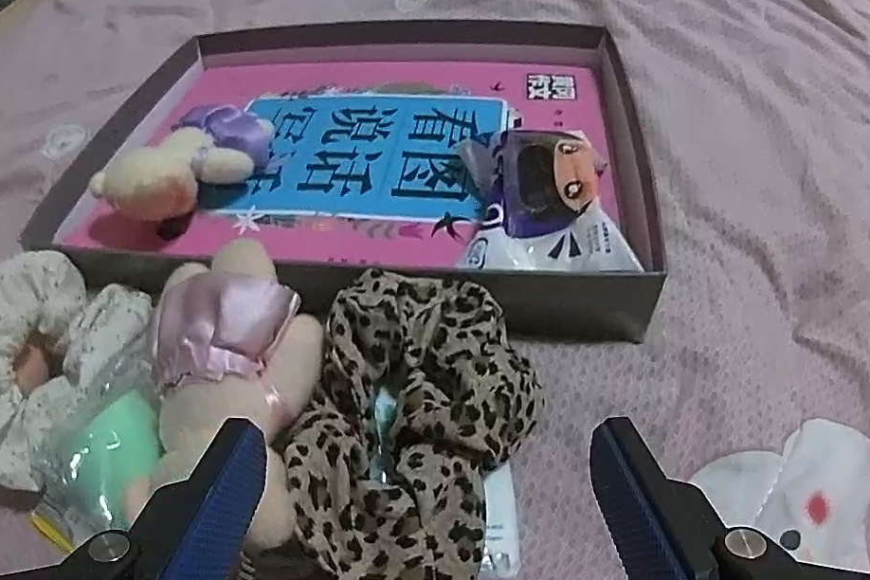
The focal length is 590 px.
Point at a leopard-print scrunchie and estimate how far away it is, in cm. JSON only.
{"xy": [403, 546], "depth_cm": 14.9}
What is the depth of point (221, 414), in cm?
16.2
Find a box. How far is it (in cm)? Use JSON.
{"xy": [403, 208], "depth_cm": 28.5}
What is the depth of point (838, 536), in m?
0.162
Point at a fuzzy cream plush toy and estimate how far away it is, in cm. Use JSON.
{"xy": [234, 350], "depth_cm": 17.1}
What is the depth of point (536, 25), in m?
0.363
